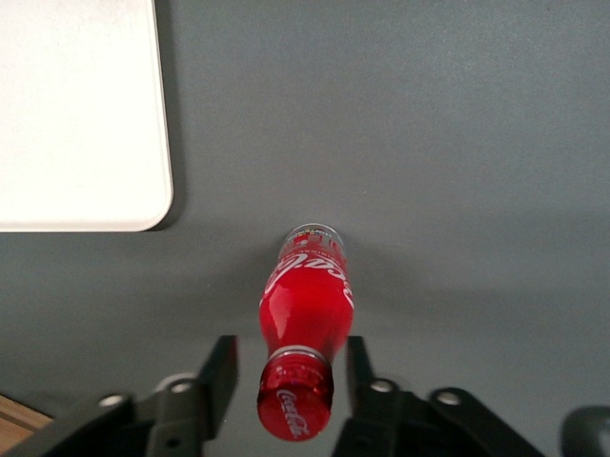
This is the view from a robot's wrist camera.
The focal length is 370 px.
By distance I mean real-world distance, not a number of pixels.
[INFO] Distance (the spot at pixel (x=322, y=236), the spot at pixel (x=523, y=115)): 17 cm
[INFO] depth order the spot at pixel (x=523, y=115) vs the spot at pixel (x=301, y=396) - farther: the spot at pixel (x=523, y=115)
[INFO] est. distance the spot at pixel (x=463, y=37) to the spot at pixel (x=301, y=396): 26 cm
